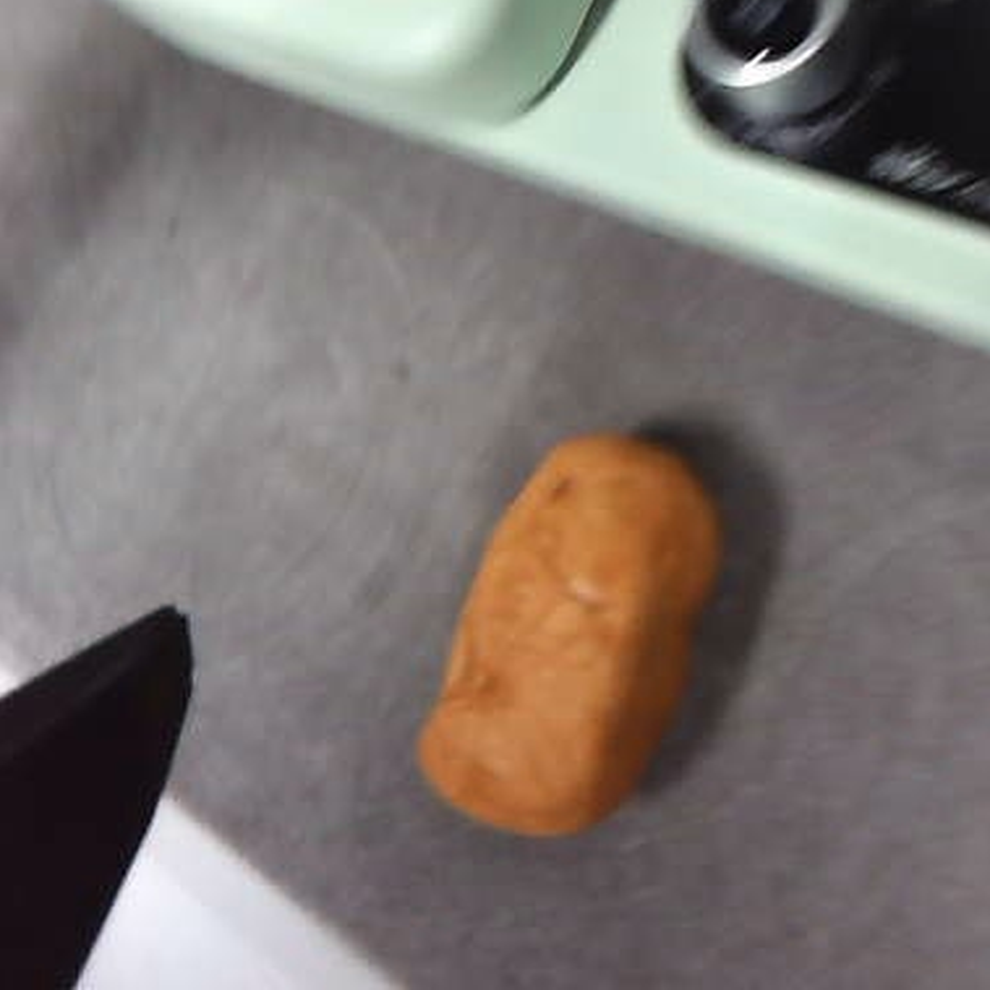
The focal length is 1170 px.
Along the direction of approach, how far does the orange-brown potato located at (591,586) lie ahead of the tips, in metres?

0.116 metres from the fingertips.

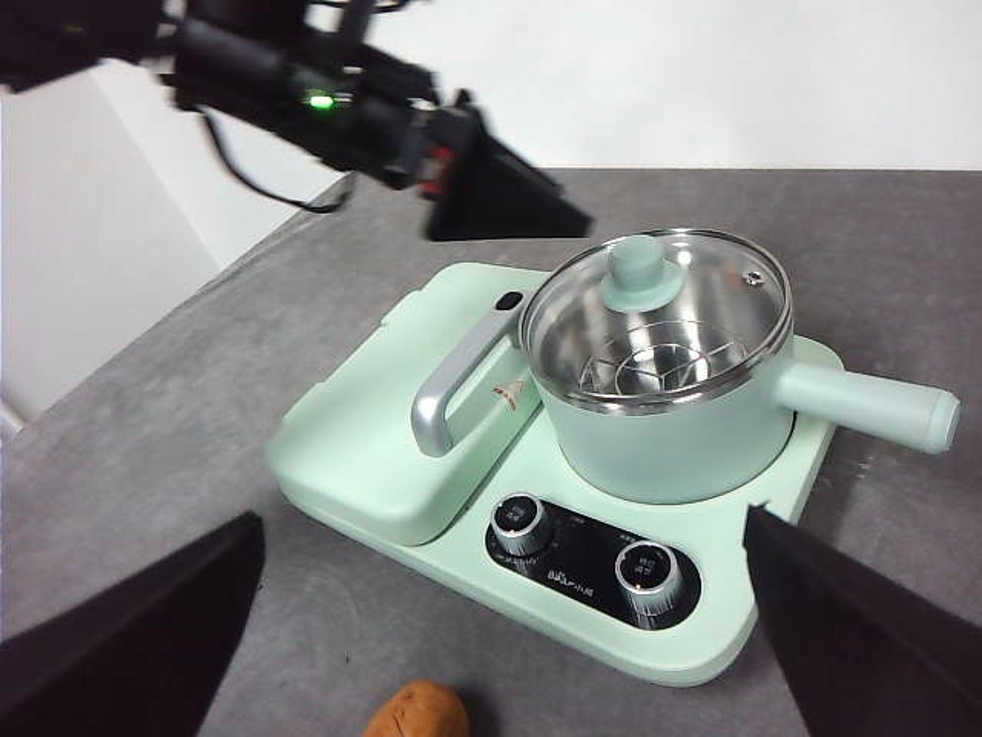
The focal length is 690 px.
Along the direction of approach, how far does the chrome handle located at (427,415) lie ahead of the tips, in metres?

0.292 metres from the fingertips.

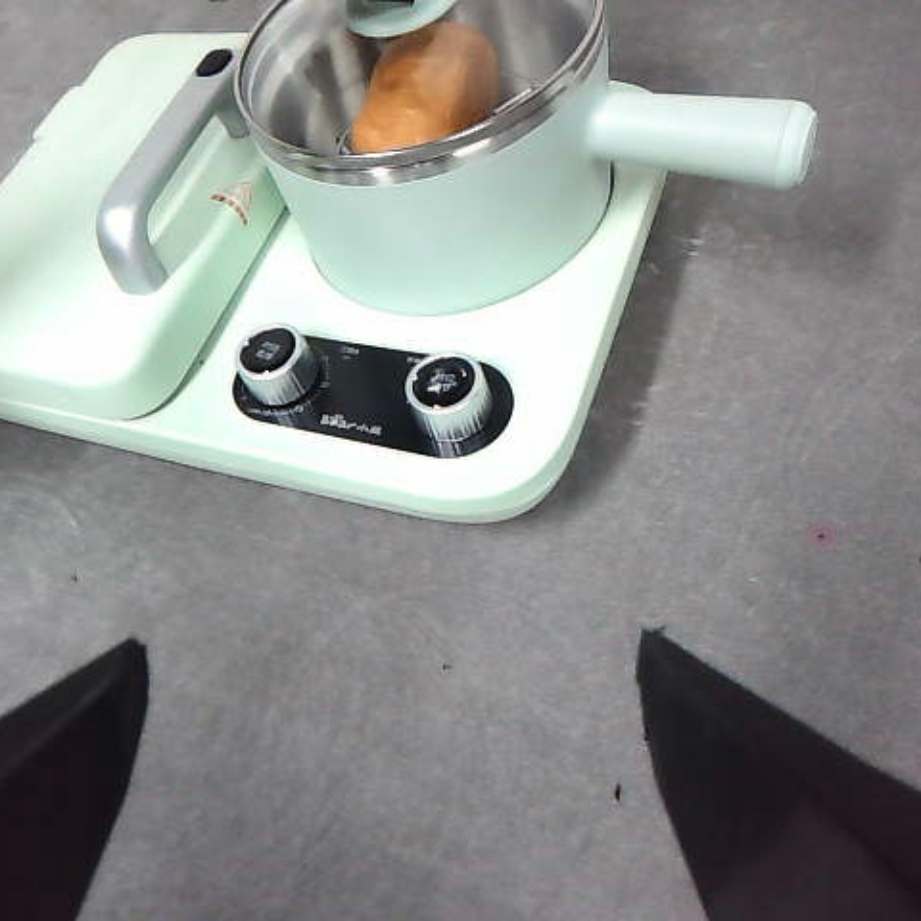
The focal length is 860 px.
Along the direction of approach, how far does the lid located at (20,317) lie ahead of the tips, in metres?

0.314 metres from the fingertips.

